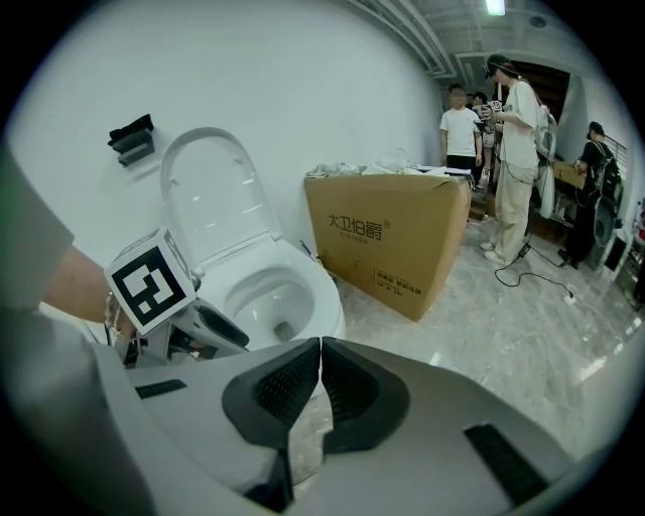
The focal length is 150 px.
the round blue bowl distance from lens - Round blue bowl not visible
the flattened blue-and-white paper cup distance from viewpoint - Not in frame
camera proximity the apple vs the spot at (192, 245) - Not in frame
